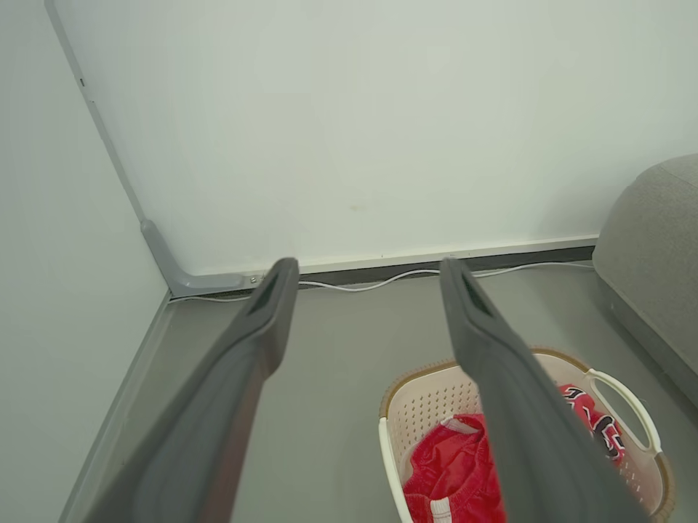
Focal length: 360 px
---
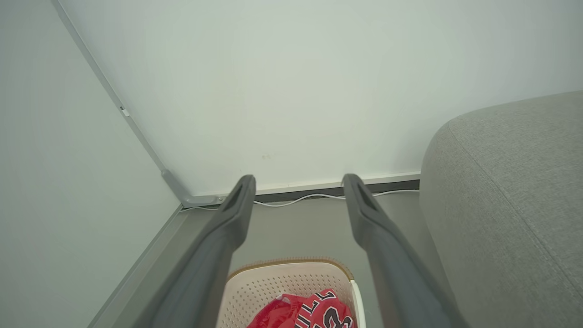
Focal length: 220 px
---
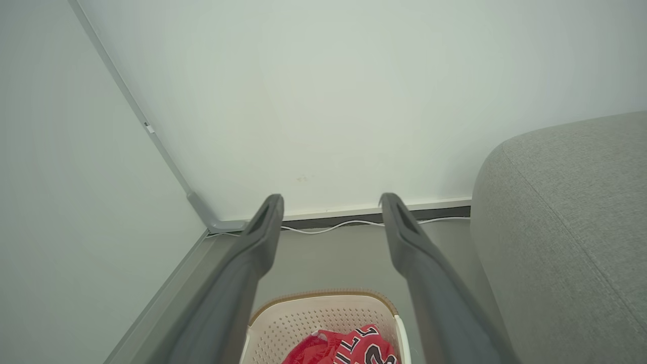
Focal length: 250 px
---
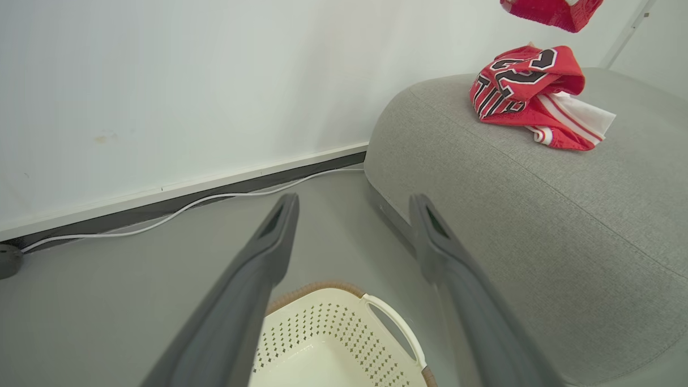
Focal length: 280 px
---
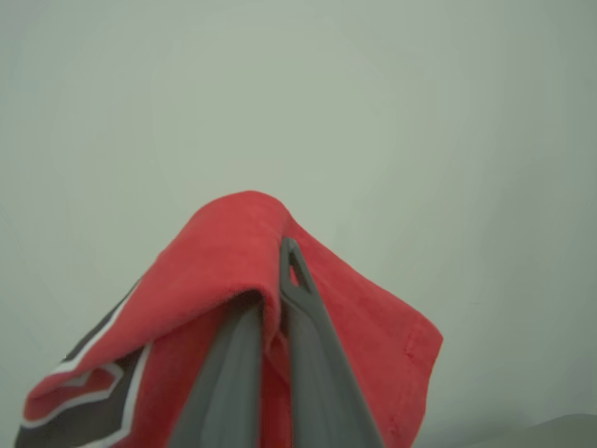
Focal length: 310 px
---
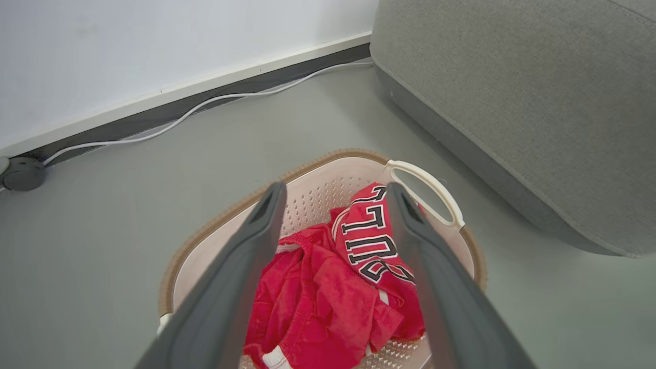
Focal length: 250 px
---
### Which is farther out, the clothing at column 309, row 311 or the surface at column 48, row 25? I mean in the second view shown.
The surface at column 48, row 25.

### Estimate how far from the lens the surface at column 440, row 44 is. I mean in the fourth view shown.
64.3 centimeters.

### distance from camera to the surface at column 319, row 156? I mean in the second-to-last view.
48.1 centimeters.

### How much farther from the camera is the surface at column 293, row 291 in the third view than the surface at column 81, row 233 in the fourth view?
17.7 centimeters.

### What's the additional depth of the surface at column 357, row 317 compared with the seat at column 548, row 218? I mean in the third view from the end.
5.1 centimeters.

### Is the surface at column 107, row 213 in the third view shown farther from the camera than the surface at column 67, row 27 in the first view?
Yes.

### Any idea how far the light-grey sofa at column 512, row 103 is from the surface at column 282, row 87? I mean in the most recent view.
41.6 centimeters.

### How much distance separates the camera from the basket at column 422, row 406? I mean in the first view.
46.0 centimeters.

